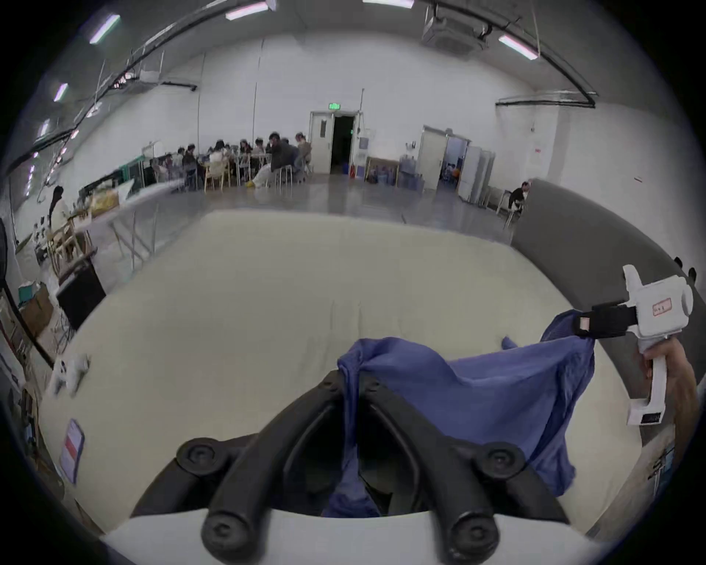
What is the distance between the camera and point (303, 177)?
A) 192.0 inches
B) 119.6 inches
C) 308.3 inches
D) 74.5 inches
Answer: A) 192.0 inches
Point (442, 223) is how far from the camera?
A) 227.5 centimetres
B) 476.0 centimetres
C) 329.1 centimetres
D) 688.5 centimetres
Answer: C) 329.1 centimetres
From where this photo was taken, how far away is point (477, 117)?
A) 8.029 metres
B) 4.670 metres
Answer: B) 4.670 metres
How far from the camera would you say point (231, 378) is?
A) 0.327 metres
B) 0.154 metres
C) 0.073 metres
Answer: A) 0.327 metres
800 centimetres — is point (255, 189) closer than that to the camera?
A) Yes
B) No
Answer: A) Yes
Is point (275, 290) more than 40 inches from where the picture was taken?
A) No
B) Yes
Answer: A) No
